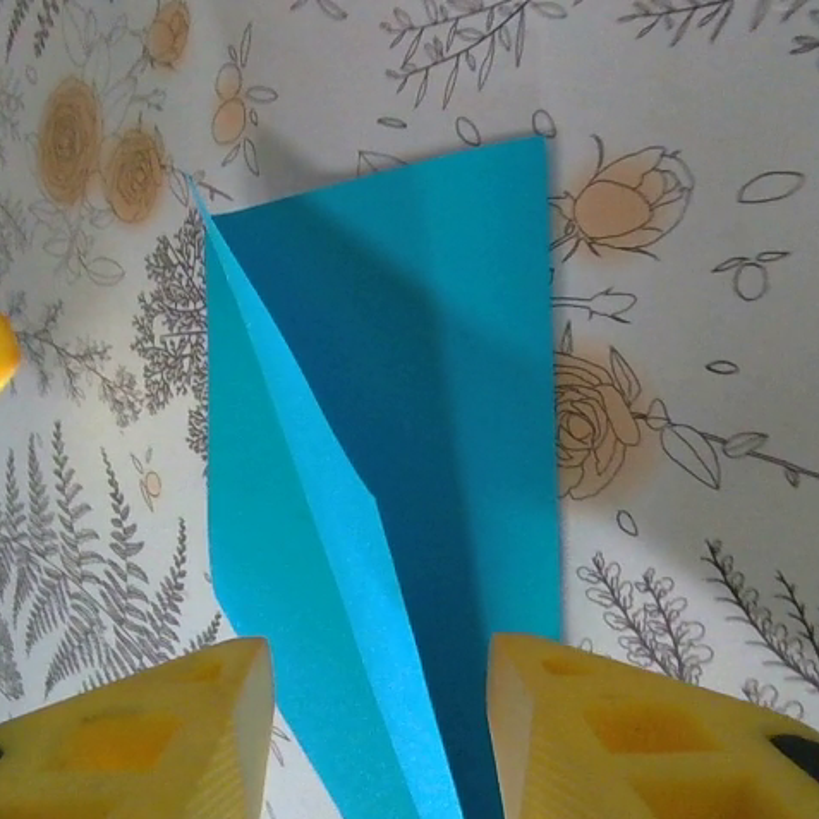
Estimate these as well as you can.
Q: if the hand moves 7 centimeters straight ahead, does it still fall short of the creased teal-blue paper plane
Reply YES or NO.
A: NO.
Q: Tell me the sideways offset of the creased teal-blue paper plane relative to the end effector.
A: Right by 0.2 centimeters.
